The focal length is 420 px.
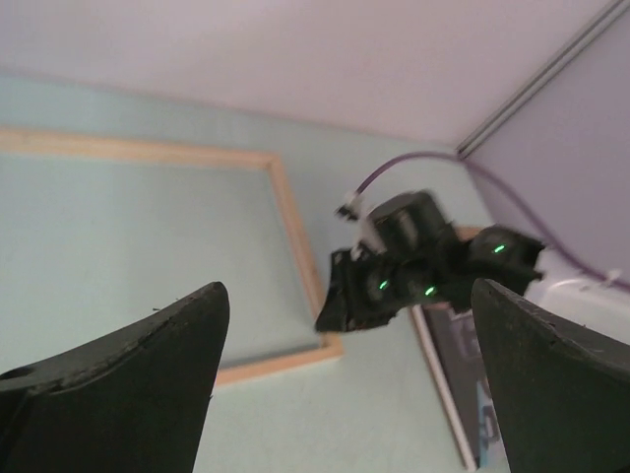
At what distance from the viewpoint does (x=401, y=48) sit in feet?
2.326

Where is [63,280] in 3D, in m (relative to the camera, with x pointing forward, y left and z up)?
(0.469, 0.264, -0.046)

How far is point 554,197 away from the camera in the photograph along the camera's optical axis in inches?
34.34

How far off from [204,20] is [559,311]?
1.814 feet

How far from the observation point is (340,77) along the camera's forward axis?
0.730 metres

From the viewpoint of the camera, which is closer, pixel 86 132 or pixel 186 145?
pixel 86 132

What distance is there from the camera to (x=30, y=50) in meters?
0.554

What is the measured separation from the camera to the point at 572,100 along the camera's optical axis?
0.837 metres

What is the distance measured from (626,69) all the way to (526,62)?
183mm

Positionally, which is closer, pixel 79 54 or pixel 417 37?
pixel 79 54

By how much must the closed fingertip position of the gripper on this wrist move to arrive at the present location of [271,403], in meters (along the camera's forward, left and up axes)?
(0.350, 0.062, -0.177)

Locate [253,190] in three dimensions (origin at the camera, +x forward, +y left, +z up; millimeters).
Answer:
(655, 92, 69)

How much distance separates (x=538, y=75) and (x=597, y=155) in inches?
8.47

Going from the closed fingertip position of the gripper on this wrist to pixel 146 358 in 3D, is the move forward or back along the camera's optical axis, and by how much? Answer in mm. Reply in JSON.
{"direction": "back", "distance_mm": 54}

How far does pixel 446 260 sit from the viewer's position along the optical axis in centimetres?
41.0

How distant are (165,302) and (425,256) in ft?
0.990

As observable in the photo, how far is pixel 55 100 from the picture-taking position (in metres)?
0.579

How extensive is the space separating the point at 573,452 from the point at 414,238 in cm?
34.9

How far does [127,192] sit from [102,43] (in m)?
0.197

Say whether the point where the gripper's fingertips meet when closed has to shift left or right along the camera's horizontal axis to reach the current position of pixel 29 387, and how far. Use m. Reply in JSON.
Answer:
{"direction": "left", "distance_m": 0.052}

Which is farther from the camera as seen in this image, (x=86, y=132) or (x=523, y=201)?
(x=523, y=201)

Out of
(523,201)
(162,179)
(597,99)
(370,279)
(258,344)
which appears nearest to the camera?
(370,279)

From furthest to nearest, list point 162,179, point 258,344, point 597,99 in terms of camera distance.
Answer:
point 597,99 > point 162,179 > point 258,344

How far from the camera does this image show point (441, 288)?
1.341 feet

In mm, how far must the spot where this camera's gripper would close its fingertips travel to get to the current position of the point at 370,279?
337

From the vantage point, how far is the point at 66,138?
548 mm

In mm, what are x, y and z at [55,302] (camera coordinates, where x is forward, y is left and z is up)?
(455, 264, -67)
